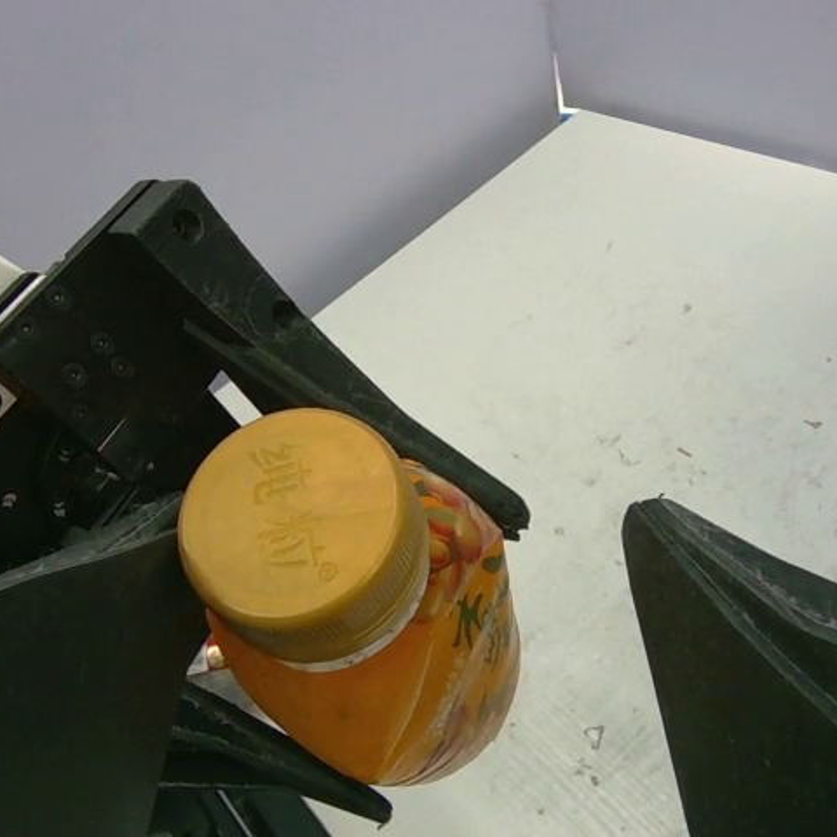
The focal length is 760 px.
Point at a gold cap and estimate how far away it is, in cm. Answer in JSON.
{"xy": [300, 536], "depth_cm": 11.3}
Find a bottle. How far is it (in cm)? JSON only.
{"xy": [342, 553], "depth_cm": 11.0}
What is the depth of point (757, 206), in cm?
70.6
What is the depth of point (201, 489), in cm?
12.2
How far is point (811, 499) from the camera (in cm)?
50.0
